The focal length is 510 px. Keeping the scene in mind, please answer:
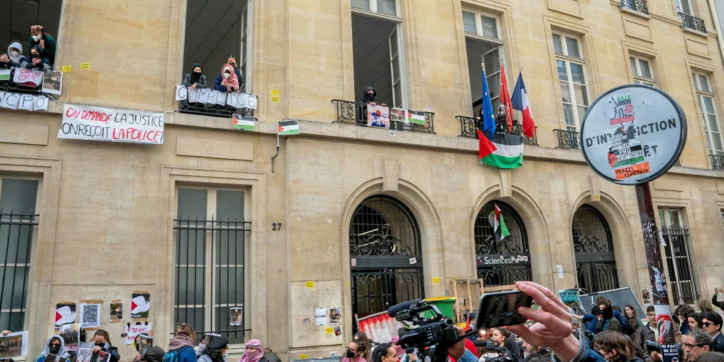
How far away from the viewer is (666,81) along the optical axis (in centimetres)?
1602

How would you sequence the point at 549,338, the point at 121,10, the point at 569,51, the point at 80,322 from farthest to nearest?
the point at 569,51, the point at 121,10, the point at 80,322, the point at 549,338

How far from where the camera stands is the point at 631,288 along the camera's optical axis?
42.9 feet

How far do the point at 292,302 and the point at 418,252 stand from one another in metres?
3.21

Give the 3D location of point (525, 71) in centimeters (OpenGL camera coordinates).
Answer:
(425, 285, -1341)

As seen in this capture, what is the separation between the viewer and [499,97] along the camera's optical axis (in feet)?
41.8

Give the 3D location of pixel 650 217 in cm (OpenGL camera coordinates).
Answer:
(234, -30, -417)

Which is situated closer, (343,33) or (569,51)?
(343,33)

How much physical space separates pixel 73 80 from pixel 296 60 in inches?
163

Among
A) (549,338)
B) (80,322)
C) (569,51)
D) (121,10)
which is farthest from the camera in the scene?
(569,51)

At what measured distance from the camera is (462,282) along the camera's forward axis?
1085 centimetres

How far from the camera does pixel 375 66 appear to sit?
16734 mm

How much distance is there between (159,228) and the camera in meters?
8.98

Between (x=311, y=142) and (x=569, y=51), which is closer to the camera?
(x=311, y=142)

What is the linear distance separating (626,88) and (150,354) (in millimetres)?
4894

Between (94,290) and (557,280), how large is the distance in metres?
9.75

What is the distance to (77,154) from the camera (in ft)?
28.6

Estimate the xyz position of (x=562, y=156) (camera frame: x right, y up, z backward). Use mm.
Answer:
(5067, 626, -12994)

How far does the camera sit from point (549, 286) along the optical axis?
39.4 feet

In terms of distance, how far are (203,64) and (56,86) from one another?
8.41 m

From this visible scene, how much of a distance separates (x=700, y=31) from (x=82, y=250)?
768 inches

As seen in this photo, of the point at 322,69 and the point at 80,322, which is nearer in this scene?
the point at 80,322

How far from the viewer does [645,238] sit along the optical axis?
13.7 feet
